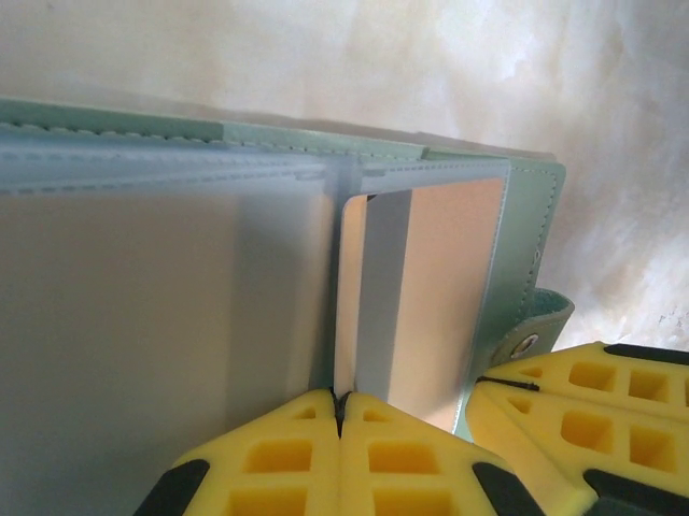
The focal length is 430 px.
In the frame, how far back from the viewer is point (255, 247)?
0.08 meters

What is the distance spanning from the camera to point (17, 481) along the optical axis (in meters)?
0.07

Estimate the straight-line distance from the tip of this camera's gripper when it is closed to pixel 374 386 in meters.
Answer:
0.01

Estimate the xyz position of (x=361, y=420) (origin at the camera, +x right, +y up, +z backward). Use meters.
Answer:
(0.004, -0.029, -0.078)

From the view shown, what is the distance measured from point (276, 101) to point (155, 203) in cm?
2.7

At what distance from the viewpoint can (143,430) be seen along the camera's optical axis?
0.247ft

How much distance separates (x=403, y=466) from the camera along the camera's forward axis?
72 millimetres

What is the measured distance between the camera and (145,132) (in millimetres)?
63

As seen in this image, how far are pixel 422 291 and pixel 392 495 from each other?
0.179 feet

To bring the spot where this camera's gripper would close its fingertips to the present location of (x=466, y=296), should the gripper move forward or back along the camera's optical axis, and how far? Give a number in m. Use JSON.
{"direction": "forward", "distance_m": 0.022}

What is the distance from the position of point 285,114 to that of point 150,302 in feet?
0.13

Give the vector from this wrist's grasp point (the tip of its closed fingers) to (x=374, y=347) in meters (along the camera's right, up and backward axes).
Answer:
(0.008, 0.014, -0.006)

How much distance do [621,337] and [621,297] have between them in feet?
0.11

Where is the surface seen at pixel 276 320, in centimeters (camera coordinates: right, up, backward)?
(-1.2, -1.2, -8.4)

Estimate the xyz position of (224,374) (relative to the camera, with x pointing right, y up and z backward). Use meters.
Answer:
(-0.022, -0.022, -0.081)

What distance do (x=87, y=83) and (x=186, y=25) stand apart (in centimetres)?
1.6

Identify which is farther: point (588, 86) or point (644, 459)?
point (588, 86)

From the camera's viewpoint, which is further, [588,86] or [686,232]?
[686,232]

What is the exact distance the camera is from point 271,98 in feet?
0.24

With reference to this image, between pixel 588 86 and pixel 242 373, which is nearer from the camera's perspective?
pixel 242 373

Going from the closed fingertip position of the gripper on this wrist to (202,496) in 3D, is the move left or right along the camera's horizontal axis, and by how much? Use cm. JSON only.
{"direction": "left", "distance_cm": 1.8}

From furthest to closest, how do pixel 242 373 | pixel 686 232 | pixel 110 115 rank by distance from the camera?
pixel 686 232, pixel 242 373, pixel 110 115

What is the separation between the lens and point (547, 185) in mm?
123

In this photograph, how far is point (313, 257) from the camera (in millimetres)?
84

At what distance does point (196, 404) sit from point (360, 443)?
32 millimetres

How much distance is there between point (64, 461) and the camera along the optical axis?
0.07 m

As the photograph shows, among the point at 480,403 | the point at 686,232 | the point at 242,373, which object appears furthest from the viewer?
the point at 686,232
